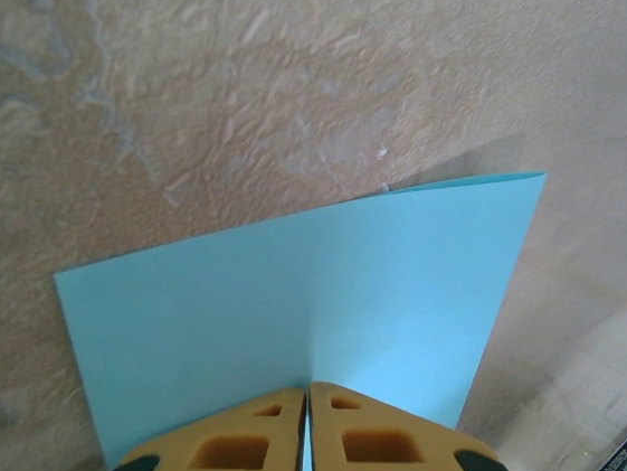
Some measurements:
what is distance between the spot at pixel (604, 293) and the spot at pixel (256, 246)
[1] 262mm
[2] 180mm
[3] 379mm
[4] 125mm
2
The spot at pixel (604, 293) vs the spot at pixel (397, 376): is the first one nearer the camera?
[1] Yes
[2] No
2
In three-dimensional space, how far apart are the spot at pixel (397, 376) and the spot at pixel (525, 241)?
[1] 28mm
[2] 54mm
2
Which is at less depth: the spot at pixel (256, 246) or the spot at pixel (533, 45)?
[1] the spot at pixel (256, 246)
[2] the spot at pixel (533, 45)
1
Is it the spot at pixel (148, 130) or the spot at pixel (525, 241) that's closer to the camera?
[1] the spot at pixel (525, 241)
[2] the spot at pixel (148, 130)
2
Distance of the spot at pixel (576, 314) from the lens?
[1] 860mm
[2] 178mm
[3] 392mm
2
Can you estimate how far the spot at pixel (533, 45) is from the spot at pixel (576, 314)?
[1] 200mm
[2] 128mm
2
